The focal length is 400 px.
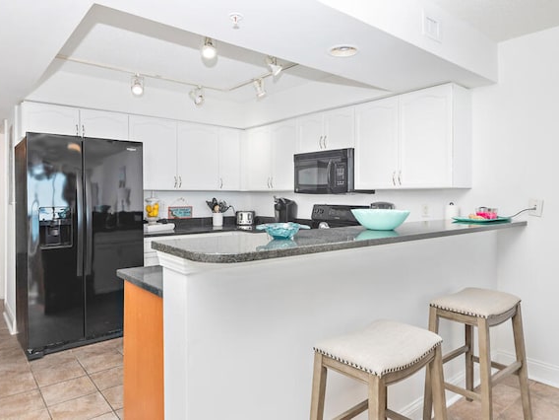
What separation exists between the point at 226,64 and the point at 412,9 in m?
1.72

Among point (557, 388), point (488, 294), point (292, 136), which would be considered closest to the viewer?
point (488, 294)

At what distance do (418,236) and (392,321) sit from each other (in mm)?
403

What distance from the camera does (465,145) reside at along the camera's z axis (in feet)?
10.0

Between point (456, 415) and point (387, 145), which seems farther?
point (387, 145)

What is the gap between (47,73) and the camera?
3.49 meters

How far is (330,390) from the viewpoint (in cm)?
184

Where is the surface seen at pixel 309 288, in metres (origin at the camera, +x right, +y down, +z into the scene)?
(0.13, 0.34, 1.76)

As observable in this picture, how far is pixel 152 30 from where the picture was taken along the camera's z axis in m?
2.78

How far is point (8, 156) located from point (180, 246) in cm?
404

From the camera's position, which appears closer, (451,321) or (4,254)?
(451,321)

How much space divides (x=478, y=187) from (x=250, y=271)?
90.1 inches

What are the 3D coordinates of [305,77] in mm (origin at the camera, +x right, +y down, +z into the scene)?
(250, -1263, 3857)

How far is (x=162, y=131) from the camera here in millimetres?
4301

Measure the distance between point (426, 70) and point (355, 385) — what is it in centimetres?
200

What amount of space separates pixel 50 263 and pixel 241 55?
226 centimetres

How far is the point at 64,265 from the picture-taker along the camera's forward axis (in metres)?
3.32

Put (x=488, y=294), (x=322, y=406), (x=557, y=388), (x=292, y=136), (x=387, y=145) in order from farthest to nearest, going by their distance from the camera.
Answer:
(x=292, y=136) → (x=387, y=145) → (x=557, y=388) → (x=488, y=294) → (x=322, y=406)

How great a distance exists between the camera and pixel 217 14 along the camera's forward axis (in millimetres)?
1869

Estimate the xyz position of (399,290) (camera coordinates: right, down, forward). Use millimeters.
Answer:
(645, 432, 2172)

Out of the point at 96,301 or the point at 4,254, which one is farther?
the point at 4,254

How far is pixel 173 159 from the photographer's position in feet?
14.4

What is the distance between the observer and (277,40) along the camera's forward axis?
2.17 metres
